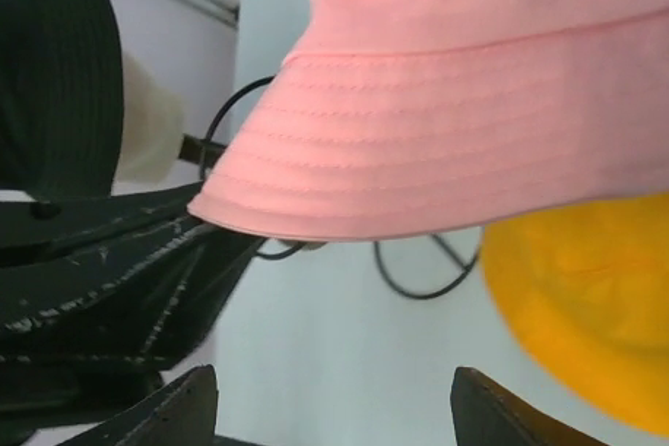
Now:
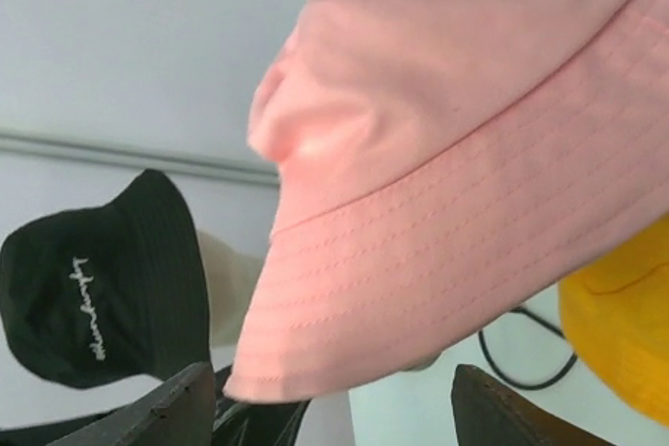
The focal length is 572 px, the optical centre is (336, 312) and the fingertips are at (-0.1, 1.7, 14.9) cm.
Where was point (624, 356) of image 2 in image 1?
[529, 307]
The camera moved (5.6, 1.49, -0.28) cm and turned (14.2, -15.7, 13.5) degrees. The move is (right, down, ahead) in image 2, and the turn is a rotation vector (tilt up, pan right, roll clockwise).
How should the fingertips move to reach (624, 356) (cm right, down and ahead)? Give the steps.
Match in image 1: (529, 307)
Lens distortion: small
Corrected for the turn = (529, 307) rotated by (-14.2, 15.7, -13.5) degrees = (743, 387)
Shift in x = 743 - 624 = 119 px
Pixels from centre = 743 - 336 = 407 px
Depth = (focal length · move right - pixels from centre · move ahead) / shift = (572 · 5.6 - 407 · (-0.28)) / 119 = (3203.2 - (-113.96)) / 119 = 3317.16 / 119 = 27.9 cm
Right of the camera ≈ 14.3 cm
Down from the camera ≈ 2.2 cm
From the fingertips = (right, down, depth) - fingertips = (14.3, 2.2, 27.9) - (-0.1, 1.7, 14.9) = (14.4, 0.5, 13.0) cm
Is that point where the fingertips would close? no
